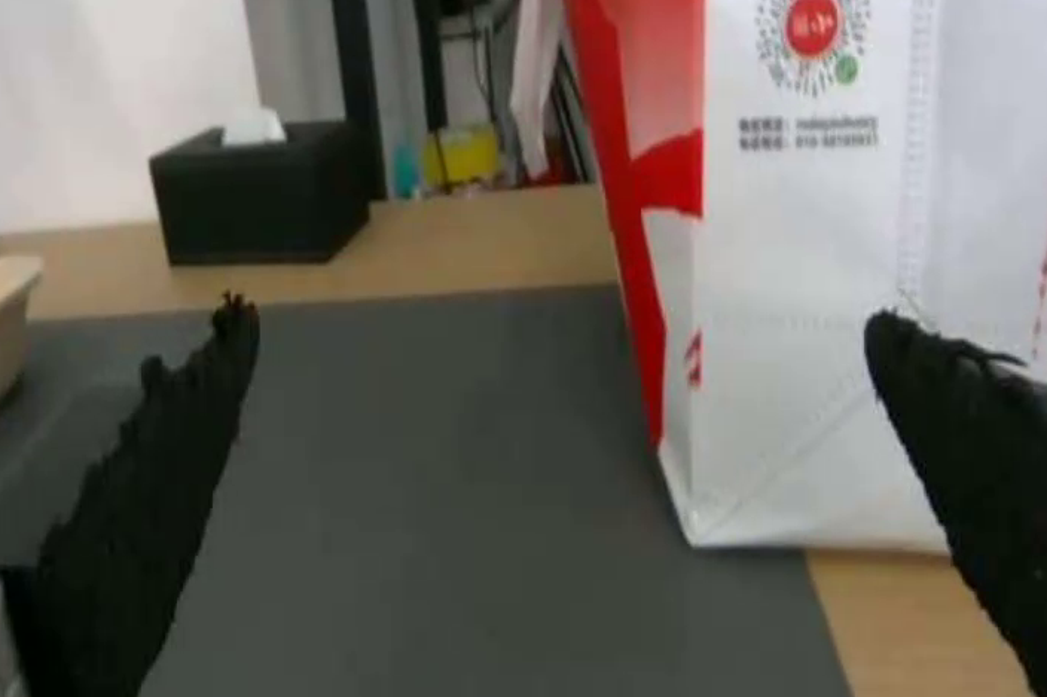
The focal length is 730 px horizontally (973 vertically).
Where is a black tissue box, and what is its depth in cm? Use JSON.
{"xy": [287, 201], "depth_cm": 75.6}
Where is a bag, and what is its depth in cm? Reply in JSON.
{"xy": [893, 34], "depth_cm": 30.5}
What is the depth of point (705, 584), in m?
0.378
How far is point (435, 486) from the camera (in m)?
0.458
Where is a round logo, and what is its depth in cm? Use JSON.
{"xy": [812, 12], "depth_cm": 31.1}
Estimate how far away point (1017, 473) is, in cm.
9.1
